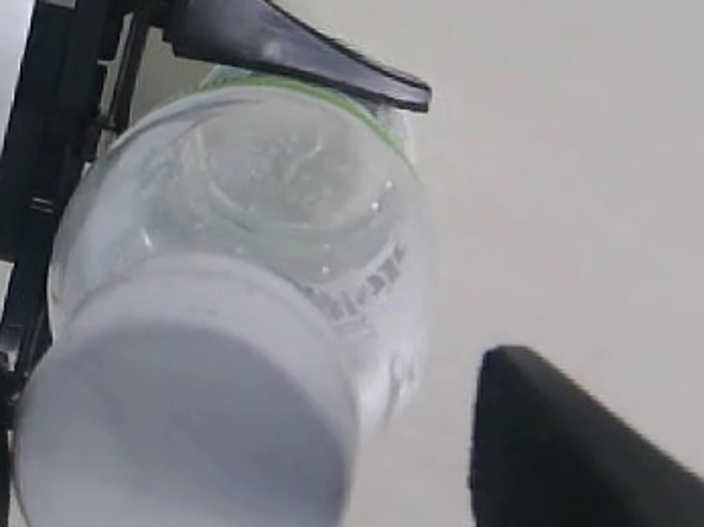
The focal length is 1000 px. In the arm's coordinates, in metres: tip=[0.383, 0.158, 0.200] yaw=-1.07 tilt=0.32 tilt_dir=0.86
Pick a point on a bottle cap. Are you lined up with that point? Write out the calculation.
Bottle cap: pixel (187, 477)
Going straight down, the gripper lands at: (245, 425)
Offset right in the image ≈ -0.005 m
Offset up in the image ≈ -0.003 m
Image right, in the arm's axes = (cos(yaw), sin(yaw)) = (cos(-1.07), sin(-1.07)) = (0.480, -0.877)
Image up, in the arm's axes = (-sin(yaw), cos(yaw)) = (0.877, 0.480)
Move = offset right × image right + offset up × image up = -0.005 × (0.480, -0.877) + (-0.003) × (0.877, 0.480) = (-0.005, 0.003) m
Goal = tip + move = (0.383, 0.158) + (-0.005, 0.003) = (0.378, 0.161) m
Distance to move = √((-0.005)² + 0.003²) = 0.006 m
Lined up (within 0.02 m)? 0.006 < 0.02, so yes
